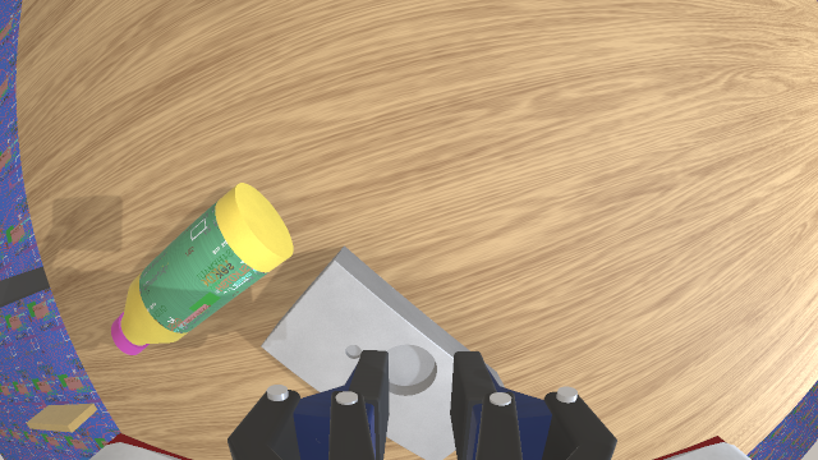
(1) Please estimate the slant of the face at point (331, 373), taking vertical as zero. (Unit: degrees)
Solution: 90°.
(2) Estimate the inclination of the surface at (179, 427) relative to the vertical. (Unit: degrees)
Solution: 90°.
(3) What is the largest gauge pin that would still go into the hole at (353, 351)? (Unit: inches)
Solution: 0.4 inches.
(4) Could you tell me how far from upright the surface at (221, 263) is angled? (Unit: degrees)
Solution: 74°.
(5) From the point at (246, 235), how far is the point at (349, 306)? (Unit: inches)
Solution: 2.5 inches.
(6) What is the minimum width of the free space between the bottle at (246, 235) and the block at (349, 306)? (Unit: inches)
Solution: 0.8 inches.
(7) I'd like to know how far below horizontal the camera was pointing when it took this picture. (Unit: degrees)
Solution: 81°.
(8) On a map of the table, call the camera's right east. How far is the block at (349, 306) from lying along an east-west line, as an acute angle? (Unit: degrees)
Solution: 42°.
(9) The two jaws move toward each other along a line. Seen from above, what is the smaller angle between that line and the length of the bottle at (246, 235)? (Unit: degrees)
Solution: 34°.
